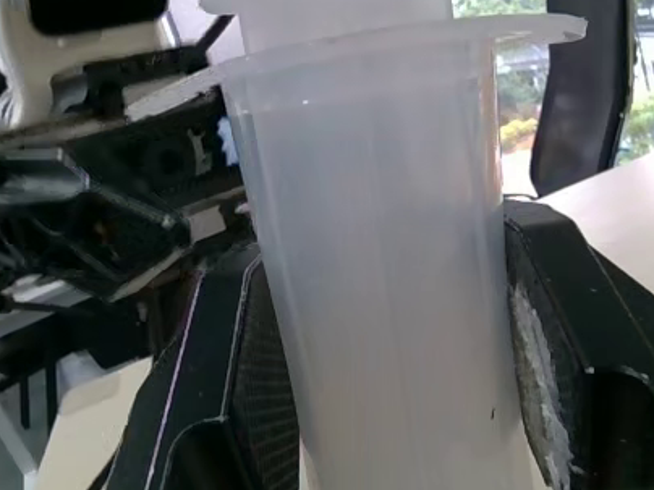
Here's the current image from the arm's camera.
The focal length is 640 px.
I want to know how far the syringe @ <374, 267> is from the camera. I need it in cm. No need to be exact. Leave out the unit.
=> 8
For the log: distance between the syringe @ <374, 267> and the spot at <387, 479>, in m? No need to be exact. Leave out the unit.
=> 0.03
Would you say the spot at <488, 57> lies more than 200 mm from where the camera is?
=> No.
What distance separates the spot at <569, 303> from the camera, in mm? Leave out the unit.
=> 67
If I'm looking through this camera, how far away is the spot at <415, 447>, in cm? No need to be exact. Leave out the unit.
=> 9
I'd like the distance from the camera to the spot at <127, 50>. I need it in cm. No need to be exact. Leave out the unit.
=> 16
